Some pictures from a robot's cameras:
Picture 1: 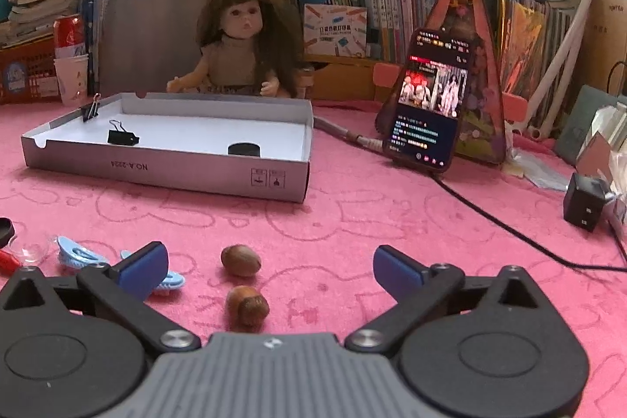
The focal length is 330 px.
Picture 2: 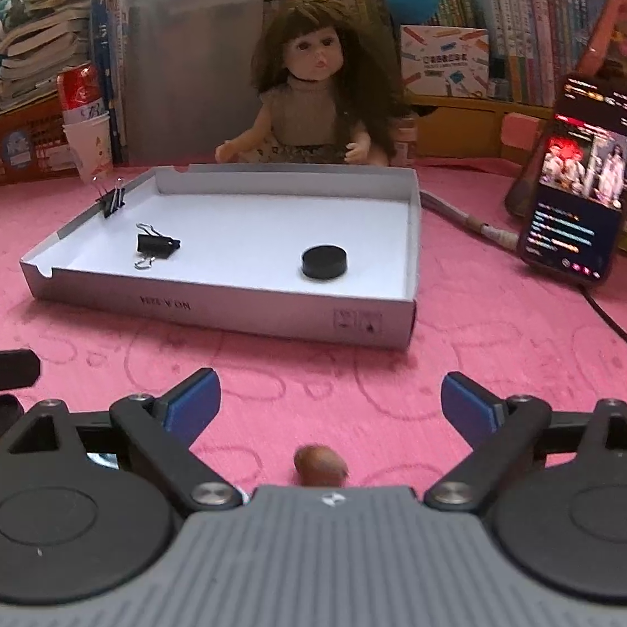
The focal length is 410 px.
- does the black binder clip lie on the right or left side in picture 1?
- left
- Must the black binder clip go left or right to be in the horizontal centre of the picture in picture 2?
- right
